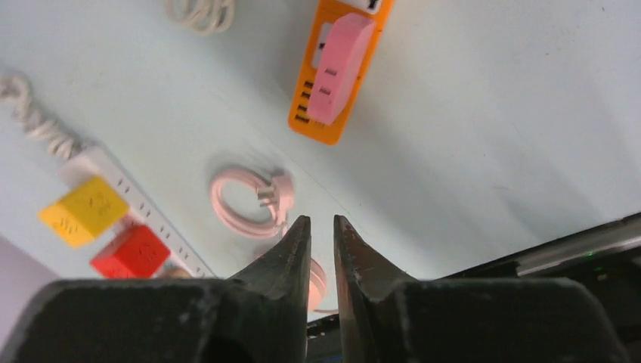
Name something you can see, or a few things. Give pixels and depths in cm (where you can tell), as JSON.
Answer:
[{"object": "pink plug", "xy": [340, 67], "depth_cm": 18.9}, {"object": "white strip", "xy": [85, 162], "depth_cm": 40.2}, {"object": "orange strip", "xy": [314, 125]}]

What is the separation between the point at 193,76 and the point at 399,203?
0.247m

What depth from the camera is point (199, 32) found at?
0.266 m

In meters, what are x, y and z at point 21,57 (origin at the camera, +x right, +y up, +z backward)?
(-0.349, 0.145, -0.373)

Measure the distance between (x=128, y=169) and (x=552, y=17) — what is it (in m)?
0.478

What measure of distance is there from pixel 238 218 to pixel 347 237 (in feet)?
1.075

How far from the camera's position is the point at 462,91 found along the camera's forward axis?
0.261 m

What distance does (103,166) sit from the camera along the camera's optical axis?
41.4 centimetres

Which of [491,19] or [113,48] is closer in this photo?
[491,19]

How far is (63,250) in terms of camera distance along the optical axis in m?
0.629

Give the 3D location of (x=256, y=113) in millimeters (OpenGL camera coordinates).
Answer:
(-67, 70, -328)

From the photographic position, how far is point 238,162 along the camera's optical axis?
1.218ft

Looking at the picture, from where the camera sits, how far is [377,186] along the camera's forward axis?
13.24 inches

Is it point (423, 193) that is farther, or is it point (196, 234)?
point (196, 234)

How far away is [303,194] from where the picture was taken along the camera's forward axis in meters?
0.371

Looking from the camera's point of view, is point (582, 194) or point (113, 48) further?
point (113, 48)

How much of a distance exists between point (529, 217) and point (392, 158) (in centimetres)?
14.2

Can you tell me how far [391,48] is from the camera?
0.847 ft
